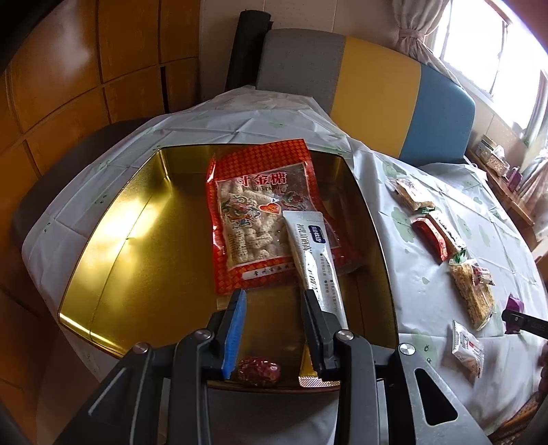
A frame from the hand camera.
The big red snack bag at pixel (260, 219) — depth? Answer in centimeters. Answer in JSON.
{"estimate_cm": 22.1}
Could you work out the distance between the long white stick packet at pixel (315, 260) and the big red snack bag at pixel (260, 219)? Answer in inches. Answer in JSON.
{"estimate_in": 3.0}
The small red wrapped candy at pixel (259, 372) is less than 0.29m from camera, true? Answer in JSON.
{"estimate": true}
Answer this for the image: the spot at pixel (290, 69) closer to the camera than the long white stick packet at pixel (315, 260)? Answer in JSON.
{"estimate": false}
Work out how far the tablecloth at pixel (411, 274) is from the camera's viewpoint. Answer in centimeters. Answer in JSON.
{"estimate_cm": 21.4}
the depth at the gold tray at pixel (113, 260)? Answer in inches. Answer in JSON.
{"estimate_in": 7.6}
